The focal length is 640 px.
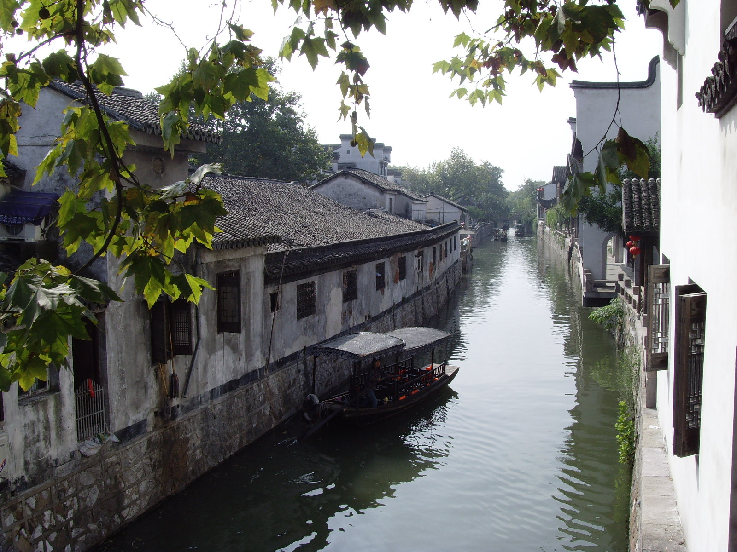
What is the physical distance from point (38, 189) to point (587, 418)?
457 inches

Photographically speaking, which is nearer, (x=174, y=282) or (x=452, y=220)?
(x=174, y=282)

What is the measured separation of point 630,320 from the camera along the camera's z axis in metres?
16.6

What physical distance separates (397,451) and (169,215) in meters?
10.2

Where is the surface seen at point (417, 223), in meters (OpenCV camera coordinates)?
(2.50, -2.71, 32.81)

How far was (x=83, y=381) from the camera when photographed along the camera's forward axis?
29.6 feet

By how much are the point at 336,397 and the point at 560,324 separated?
13218 mm

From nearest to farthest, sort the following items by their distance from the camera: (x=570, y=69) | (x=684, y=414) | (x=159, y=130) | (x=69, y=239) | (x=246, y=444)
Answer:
(x=69, y=239) → (x=570, y=69) → (x=684, y=414) → (x=159, y=130) → (x=246, y=444)

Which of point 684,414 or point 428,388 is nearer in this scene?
point 684,414

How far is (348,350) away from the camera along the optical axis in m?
13.2

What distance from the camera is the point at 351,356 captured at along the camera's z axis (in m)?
13.1

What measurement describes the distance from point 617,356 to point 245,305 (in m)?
12.0

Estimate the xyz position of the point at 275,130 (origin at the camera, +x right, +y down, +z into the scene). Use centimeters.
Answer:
(-505, -786, 3456)

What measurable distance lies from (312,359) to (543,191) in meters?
68.6

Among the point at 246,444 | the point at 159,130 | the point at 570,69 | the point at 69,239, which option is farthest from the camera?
the point at 246,444

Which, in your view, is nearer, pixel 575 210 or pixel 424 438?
pixel 575 210

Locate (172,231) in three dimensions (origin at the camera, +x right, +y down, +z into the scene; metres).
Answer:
(-0.95, -0.22, 3.11)

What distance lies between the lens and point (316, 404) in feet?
41.9

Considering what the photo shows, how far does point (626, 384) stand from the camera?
16125mm

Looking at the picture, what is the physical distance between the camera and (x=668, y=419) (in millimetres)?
7461

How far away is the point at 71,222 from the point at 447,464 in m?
9.95

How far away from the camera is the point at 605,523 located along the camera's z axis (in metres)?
9.58

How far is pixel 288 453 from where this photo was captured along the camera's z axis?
39.5 ft
